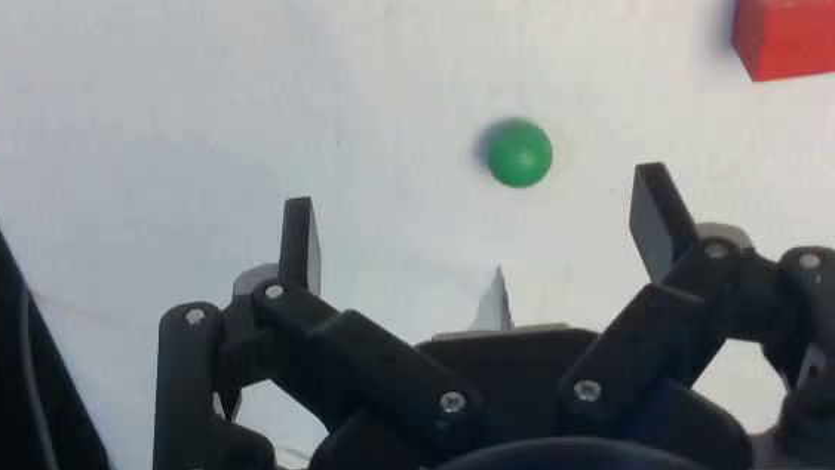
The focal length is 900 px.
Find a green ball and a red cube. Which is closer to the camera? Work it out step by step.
Green ball: at (518, 151), depth ≈ 58.3 cm
Red cube: at (785, 21), depth ≈ 50.1 cm
Comparison: 50.1 < 58.3
Closer to the camera: red cube
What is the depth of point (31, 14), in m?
0.555
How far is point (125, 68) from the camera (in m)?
0.581
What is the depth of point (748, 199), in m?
0.651
